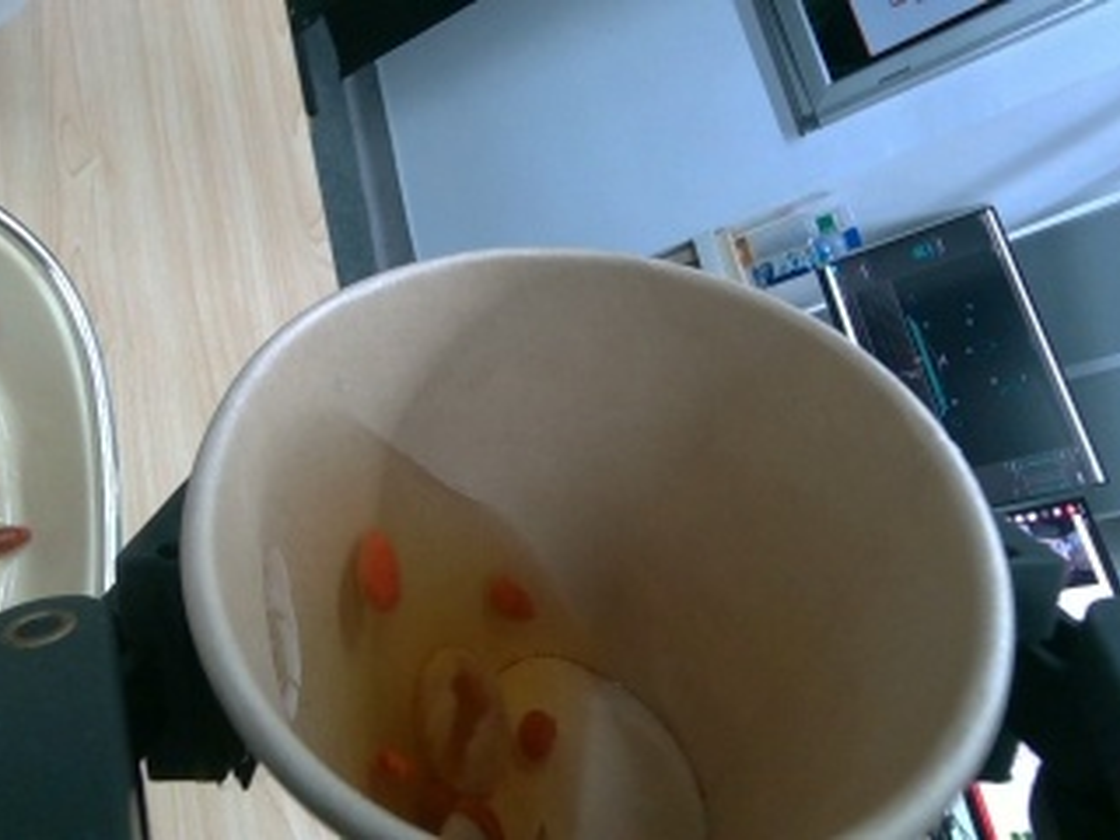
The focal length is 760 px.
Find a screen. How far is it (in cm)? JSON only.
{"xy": [967, 358], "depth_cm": 154.9}
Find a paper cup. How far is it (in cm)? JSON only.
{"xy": [600, 540], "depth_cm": 12.4}
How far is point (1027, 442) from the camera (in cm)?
148.0
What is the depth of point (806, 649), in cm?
9.1
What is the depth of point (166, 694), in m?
0.072
